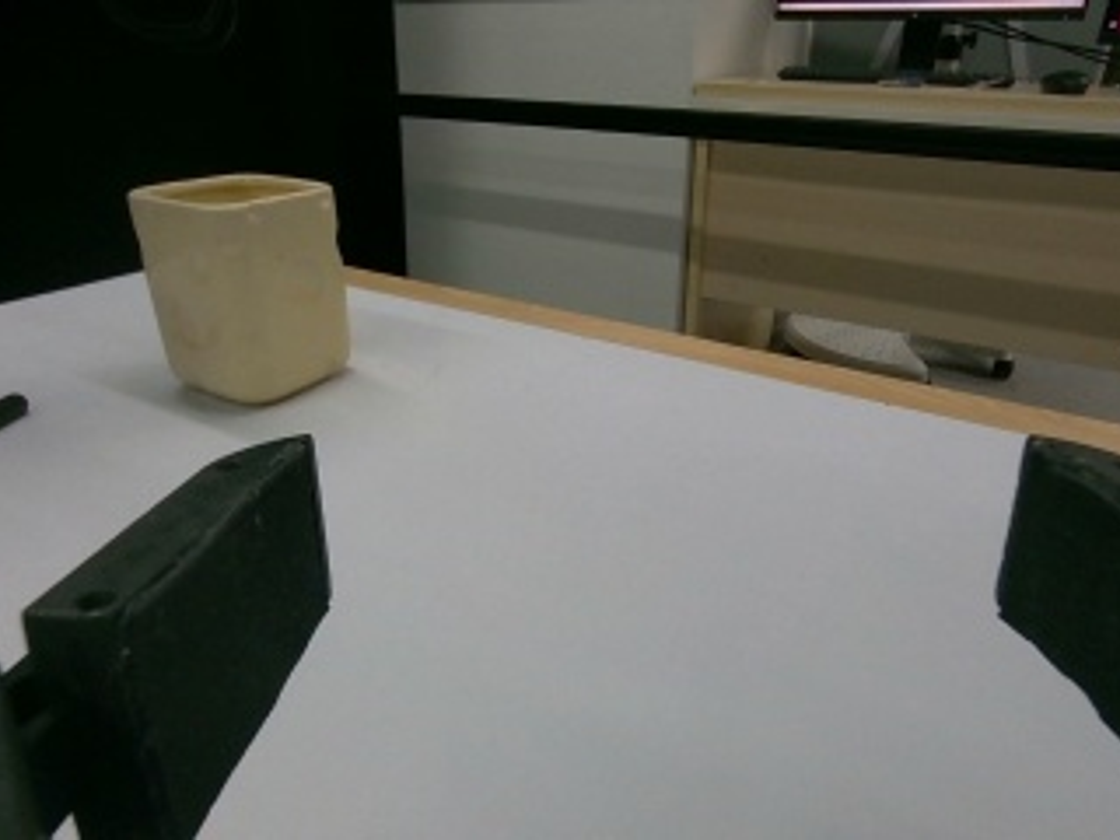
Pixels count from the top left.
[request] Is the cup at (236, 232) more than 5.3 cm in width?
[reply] yes
